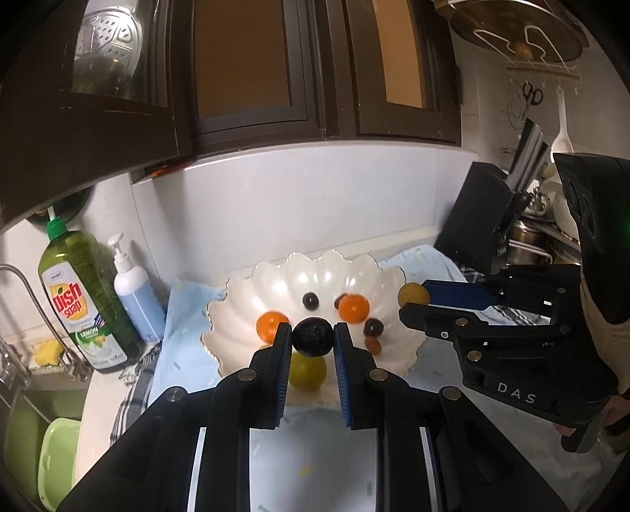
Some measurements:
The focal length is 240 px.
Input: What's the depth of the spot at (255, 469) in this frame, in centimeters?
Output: 17.0
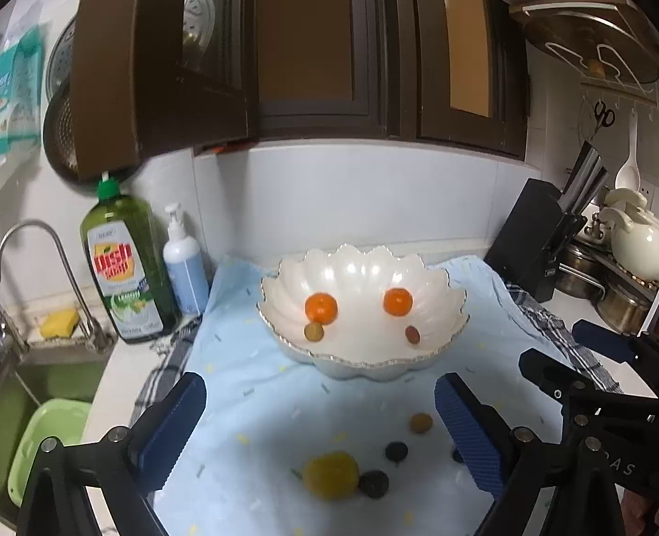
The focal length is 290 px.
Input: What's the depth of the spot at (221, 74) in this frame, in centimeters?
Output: 30.2
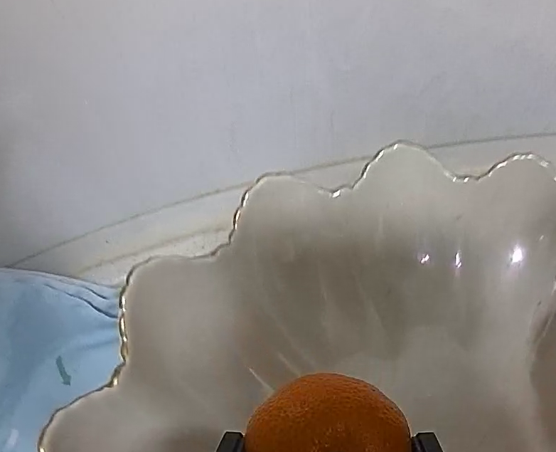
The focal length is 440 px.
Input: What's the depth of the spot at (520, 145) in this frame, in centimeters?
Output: 21.5
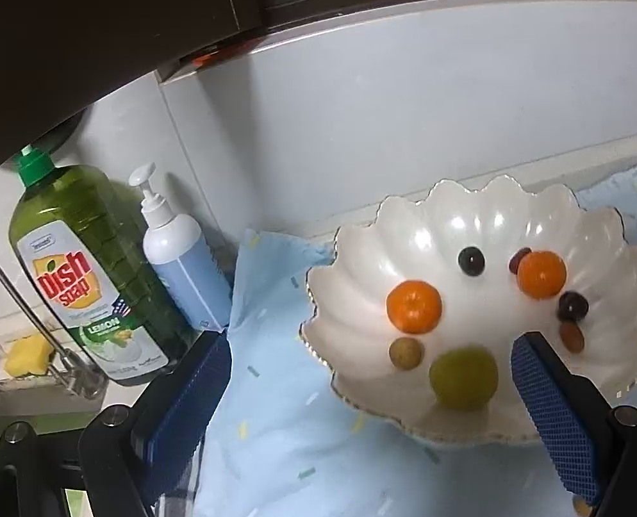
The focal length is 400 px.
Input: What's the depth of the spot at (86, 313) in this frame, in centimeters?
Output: 30.9
